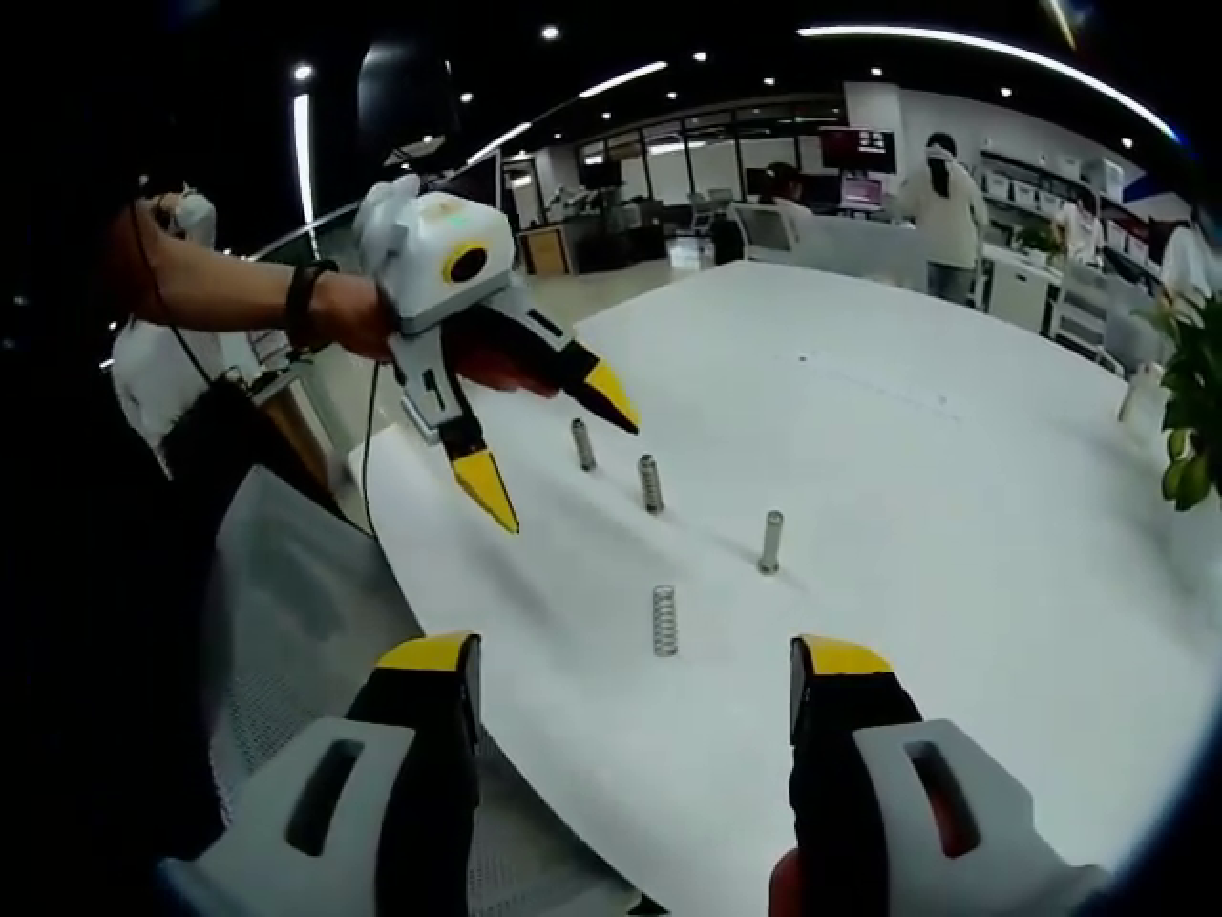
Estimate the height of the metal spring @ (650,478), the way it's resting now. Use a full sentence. The metal spring @ (650,478) rises 5.3 cm from the table.
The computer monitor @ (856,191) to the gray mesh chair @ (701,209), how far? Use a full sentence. From the computer monitor @ (856,191) to the gray mesh chair @ (701,209) it is 282.5 cm.
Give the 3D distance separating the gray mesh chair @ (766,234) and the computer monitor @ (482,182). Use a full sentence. The estimated distance from the computer monitor @ (482,182) to the gray mesh chair @ (766,234) is 193.5 cm.
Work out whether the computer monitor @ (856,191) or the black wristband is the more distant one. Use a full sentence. Between the computer monitor @ (856,191) and the black wristband, the more distant from the lens is the computer monitor.
